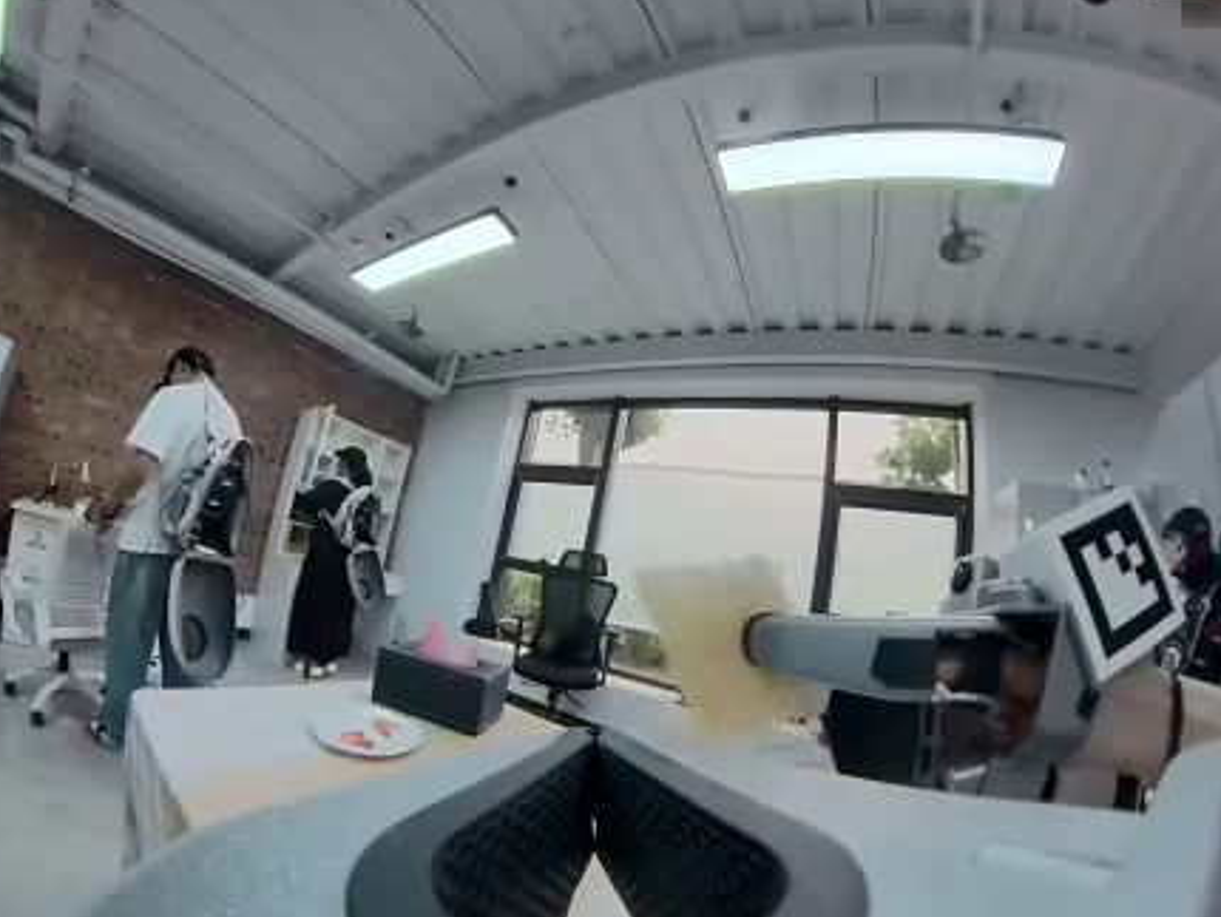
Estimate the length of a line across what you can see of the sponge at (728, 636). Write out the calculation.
Physical size ≈ 8.0 cm
Opposite edges: (704, 563), (760, 734)
Size in pixels = sqrt((760 - 704)^2 + (734 - 563)^2) = 180 px
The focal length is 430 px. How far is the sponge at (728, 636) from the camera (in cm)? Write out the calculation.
Distance = focal length * physical size / size in pixels = 430 * 8.0 / 180 = 19.1 cm
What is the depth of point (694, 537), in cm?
312.1
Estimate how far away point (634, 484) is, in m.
3.446
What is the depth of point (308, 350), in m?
3.197
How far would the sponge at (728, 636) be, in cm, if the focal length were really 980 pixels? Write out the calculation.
Distance = focal length * physical size / size in pixels = 980 * 8.0 / 180 = 43.6 cm
